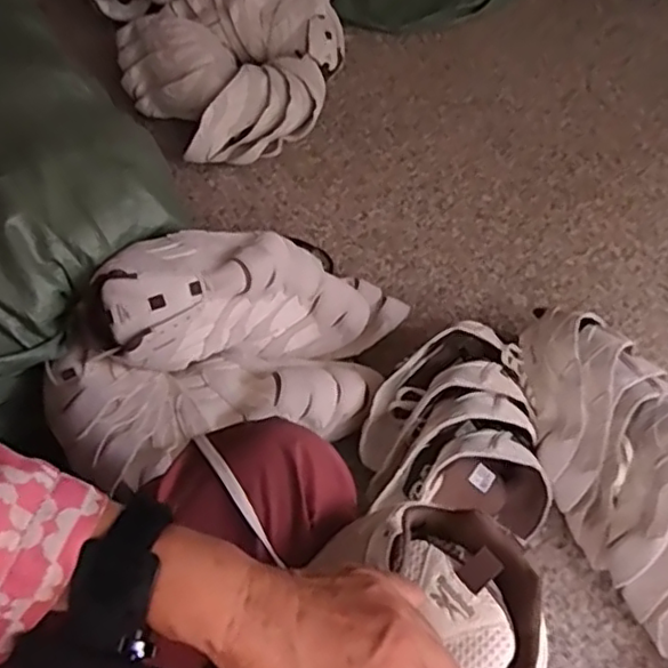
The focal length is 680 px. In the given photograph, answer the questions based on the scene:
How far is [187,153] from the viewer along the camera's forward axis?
3.537ft

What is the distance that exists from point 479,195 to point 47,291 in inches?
28.23

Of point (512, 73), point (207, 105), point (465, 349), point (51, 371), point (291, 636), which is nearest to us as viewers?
point (291, 636)

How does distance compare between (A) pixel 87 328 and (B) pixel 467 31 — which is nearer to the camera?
(A) pixel 87 328

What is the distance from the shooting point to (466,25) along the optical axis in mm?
1346

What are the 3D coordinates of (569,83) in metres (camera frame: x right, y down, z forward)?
(0.435, -0.465, 1.275)

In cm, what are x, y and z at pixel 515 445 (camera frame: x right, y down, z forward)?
(20.6, 12.7, 79.9)

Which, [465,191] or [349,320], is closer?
[349,320]

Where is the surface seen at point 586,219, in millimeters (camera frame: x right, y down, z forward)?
(407, -186, 1123)

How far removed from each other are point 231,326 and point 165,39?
603 millimetres

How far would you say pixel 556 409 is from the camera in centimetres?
83.5

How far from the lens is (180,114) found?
114.6 cm

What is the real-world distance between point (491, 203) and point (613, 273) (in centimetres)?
21.9

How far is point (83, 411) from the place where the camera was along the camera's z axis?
73.1 centimetres

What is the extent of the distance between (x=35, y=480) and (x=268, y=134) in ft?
2.96

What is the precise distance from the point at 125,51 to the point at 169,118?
14.4cm

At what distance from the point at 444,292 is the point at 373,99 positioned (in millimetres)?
433

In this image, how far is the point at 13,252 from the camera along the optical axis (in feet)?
2.35

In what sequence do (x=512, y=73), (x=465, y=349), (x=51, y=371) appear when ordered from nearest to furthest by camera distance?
(x=51, y=371) < (x=465, y=349) < (x=512, y=73)

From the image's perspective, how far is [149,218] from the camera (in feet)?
2.68

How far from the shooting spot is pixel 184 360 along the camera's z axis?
808 millimetres

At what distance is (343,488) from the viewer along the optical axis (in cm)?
45.6

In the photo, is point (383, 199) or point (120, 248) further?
point (383, 199)
